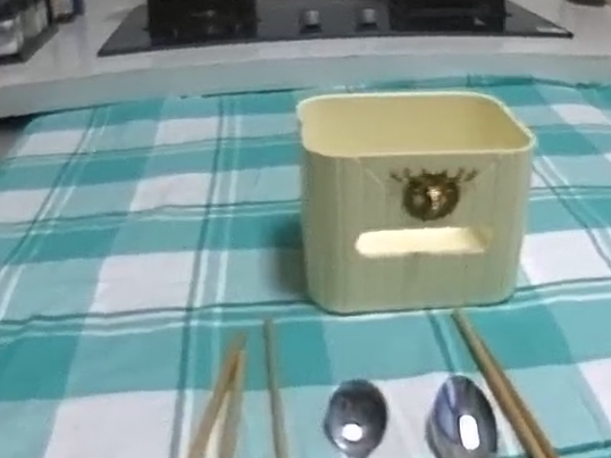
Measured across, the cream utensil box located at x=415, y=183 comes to 6 in.
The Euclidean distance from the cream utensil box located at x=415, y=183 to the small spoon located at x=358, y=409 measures 6 in.
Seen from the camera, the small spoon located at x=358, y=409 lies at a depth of 16 in.
